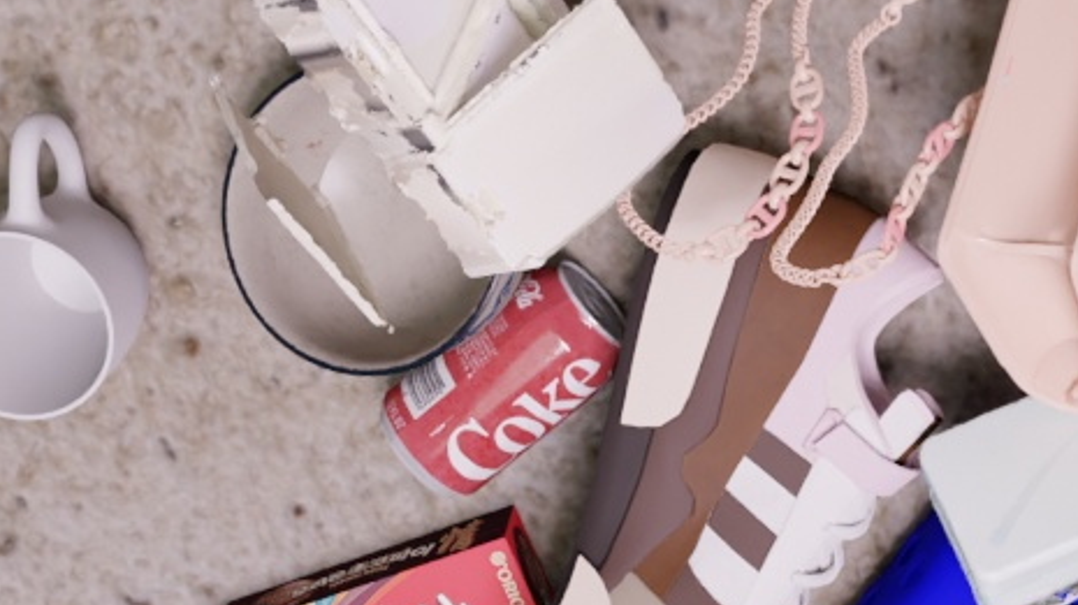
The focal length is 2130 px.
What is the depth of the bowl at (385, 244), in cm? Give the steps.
Edges: (245, 117), (470, 332)
Actual span ~ 11.8 cm
Span in the image = sqrt((470 - 245)**2 + (332 - 117)**2) = 311 px
Distance = focal length * actual span / span in the image = 2130 * 11.8 / 311 = 80.8 cm
